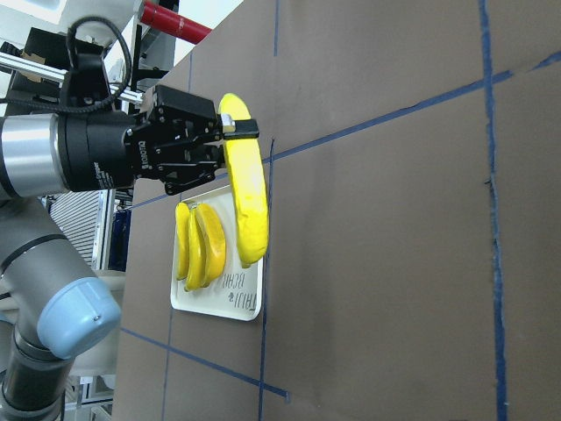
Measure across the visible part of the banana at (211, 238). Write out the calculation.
Actual size ≈ 16.5 cm
Edge pixels: (208, 205), (215, 278)
Apparent size = √((215 − 208)² + (278 − 205)²) = 73 px
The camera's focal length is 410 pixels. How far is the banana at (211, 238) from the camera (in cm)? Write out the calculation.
Depth = focal length × actual size ÷ apparent size = 410 × 16.5 ÷ 73 = 92.7 cm
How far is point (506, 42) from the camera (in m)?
0.433
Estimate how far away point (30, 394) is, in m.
0.482
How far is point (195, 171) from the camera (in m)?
0.417
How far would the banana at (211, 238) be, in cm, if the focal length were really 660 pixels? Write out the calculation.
Depth = focal length × actual size ÷ apparent size = 660 × 16.5 ÷ 73 = 149.2 cm
